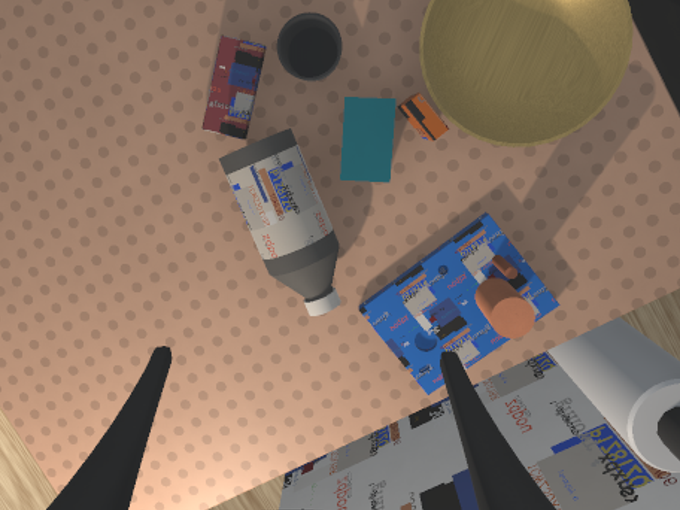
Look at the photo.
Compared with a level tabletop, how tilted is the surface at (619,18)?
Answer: 59 degrees.
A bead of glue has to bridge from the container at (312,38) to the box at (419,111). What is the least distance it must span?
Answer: 6.1 centimetres.
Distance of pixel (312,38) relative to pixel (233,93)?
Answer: 8.3 centimetres.
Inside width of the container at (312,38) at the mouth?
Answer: 4.7 centimetres.
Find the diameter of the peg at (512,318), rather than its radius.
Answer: 3.4 centimetres.
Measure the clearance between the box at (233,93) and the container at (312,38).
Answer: 1.7 centimetres.
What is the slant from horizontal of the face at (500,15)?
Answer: 0 degrees.
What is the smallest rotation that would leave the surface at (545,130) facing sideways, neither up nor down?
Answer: 33 degrees.
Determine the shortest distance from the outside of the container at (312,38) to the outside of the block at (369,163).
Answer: 2.2 centimetres.
